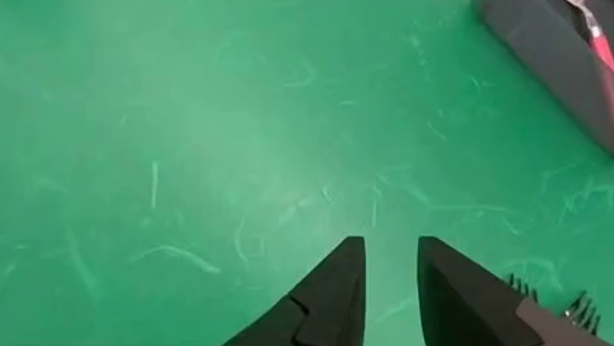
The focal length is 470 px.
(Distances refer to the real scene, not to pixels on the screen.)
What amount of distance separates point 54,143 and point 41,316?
0.097 m

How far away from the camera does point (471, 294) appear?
74 millimetres

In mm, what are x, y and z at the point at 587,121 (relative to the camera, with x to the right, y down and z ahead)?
(205, -38, 325)

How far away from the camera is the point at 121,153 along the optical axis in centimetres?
29.0

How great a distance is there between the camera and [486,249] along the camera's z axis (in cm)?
30.6

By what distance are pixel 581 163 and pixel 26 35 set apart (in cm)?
38.7

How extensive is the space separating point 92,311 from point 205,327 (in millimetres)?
60

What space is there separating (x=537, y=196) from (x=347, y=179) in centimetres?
14.0

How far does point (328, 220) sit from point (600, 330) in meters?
0.201

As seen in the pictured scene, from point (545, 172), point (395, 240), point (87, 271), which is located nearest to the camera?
point (87, 271)

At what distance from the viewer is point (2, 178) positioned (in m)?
0.276

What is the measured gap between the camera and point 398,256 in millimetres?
296

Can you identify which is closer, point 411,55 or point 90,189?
point 90,189

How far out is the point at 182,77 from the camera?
1.013ft

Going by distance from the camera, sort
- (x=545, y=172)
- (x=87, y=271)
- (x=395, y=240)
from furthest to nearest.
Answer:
(x=545, y=172), (x=395, y=240), (x=87, y=271)

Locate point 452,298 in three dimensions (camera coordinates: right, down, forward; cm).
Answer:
(2.6, 2.2, 8.0)

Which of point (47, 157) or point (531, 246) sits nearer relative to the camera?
point (47, 157)

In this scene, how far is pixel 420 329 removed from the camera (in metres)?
0.284

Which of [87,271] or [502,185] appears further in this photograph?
[502,185]

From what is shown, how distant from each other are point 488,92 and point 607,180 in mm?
113

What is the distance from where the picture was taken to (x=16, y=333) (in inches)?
10.02

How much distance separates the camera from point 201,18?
1.061 ft

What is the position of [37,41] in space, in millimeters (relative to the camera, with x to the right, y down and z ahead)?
(-164, -80, 301)
